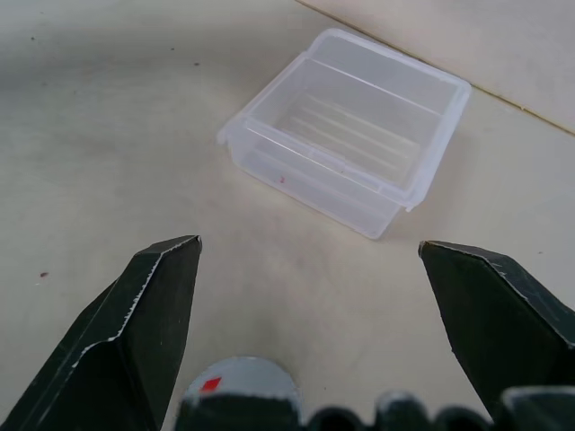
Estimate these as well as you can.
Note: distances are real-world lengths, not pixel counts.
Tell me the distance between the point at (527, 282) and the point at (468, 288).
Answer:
1.3 centimetres.
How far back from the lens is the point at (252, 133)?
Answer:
17.7 centimetres.
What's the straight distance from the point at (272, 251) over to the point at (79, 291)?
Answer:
9.4 centimetres.
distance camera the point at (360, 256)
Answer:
19.2 centimetres.
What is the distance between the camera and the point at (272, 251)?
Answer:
18.7 centimetres.
